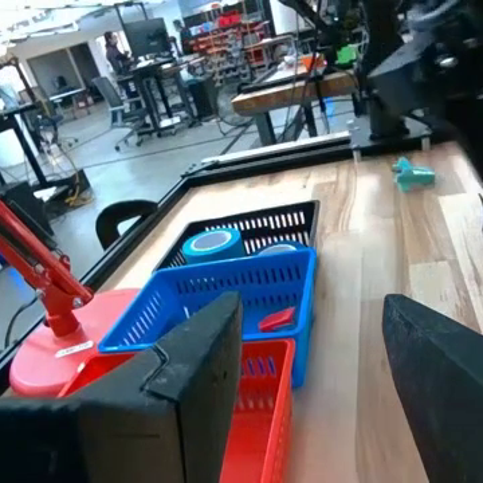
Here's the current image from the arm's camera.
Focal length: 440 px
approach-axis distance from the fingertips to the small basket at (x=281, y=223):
36.9 cm
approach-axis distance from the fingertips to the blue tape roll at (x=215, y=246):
31.4 cm
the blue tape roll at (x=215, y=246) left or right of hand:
left
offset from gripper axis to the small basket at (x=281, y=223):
0.7 cm to the left and 8.7 cm down
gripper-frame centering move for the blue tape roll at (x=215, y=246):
7.3 cm to the left and 9.4 cm down
